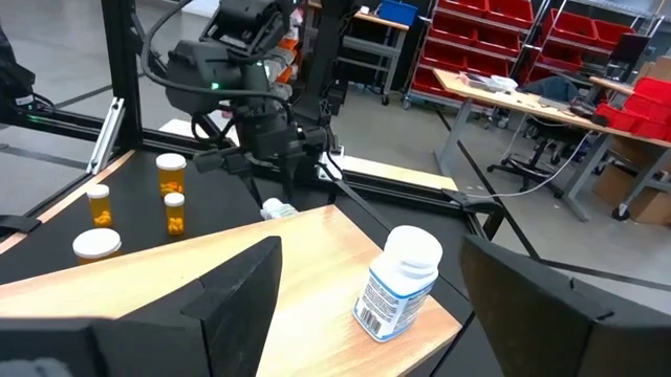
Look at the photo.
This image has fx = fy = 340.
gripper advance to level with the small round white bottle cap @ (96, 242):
0.25 m
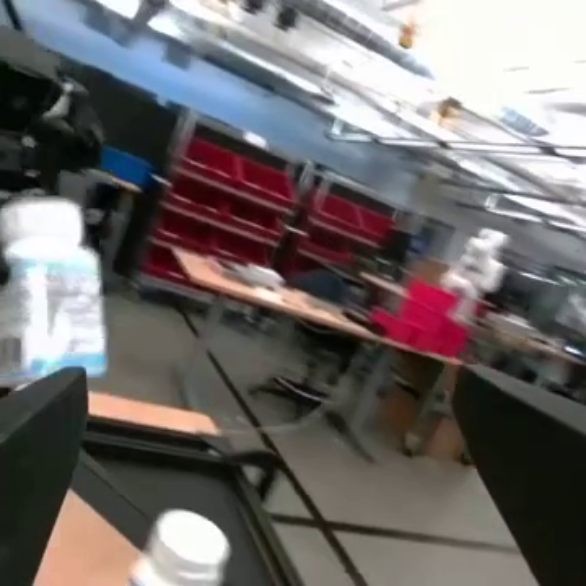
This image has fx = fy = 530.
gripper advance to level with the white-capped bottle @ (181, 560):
0.11 m
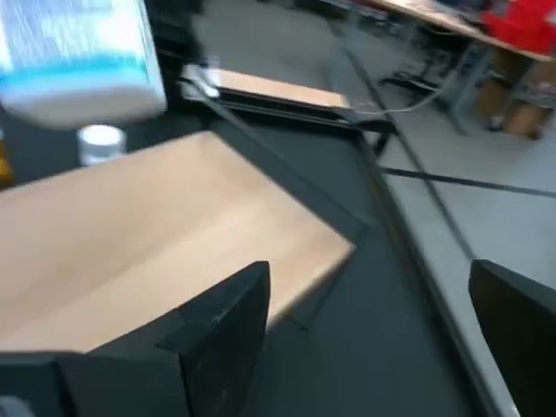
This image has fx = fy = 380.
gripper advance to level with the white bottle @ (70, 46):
0.04 m
